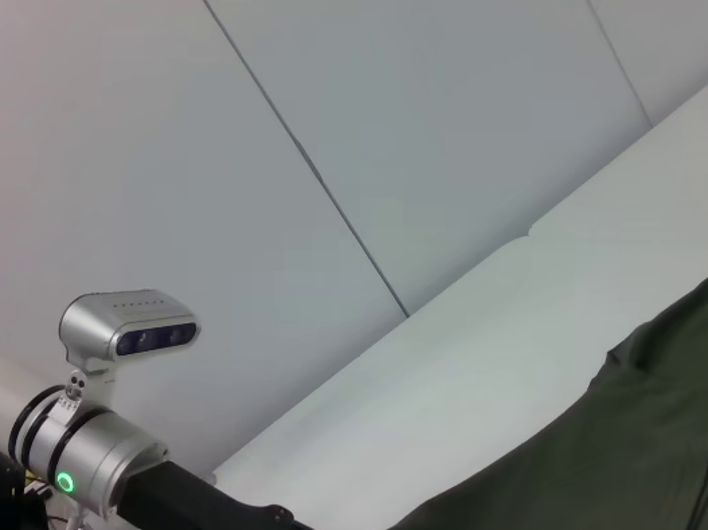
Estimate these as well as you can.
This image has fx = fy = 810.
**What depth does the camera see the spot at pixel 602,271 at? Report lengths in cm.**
72.0 cm.

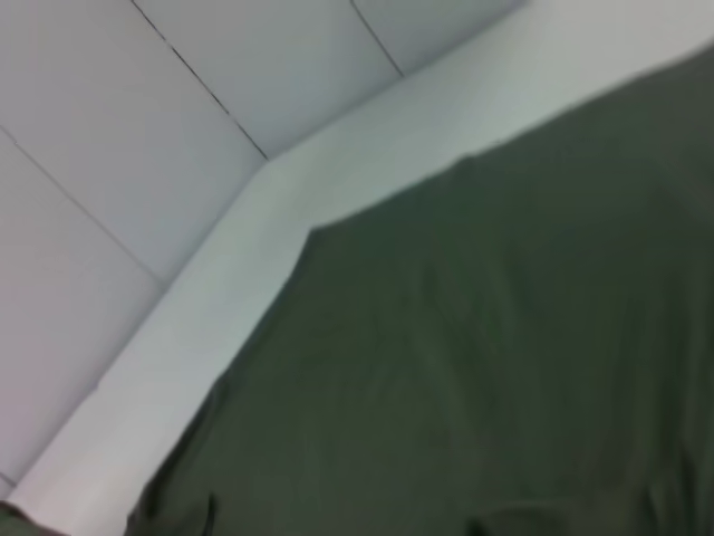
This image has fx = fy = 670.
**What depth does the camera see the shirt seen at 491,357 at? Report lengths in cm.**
43.5 cm.

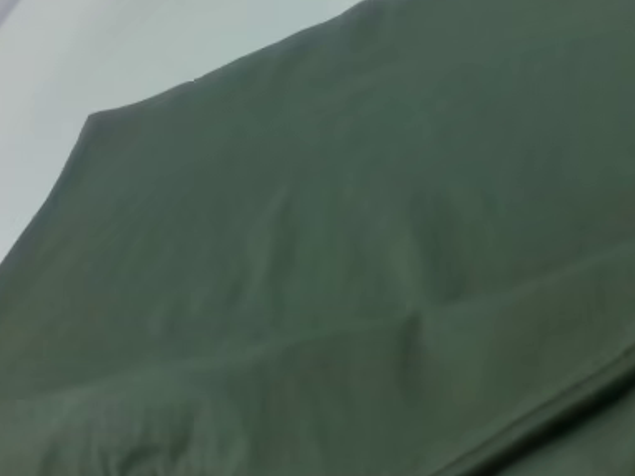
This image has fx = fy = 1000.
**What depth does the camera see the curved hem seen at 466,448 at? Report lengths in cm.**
29.3 cm.

